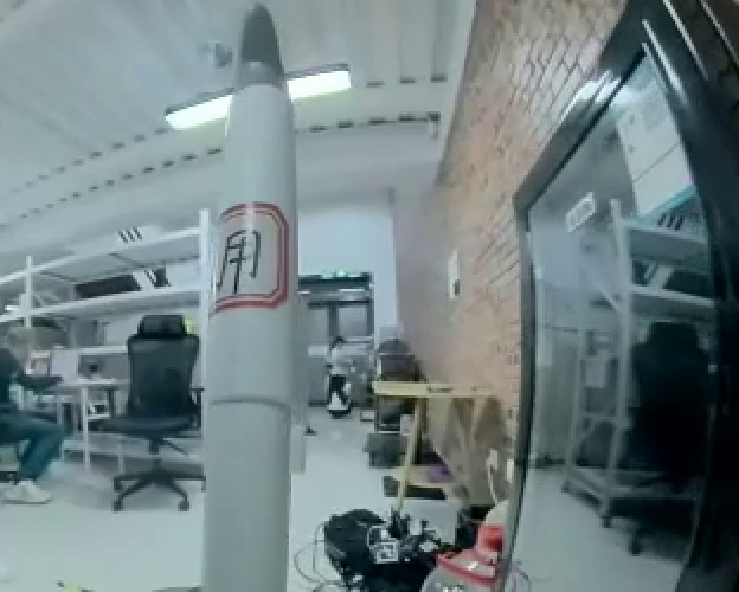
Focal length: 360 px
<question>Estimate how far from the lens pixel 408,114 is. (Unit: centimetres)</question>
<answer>I'd say 305.7 centimetres.</answer>
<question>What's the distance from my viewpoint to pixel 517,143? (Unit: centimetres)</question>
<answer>That's 157.6 centimetres.</answer>
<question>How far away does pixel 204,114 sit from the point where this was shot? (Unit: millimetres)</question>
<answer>Around 2202 millimetres.</answer>
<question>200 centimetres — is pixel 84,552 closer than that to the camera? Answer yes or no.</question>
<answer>Yes</answer>
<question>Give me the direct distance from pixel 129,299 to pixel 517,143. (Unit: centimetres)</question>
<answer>That's roughly 274.5 centimetres.</answer>
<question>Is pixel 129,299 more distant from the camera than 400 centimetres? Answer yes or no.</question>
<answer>No</answer>
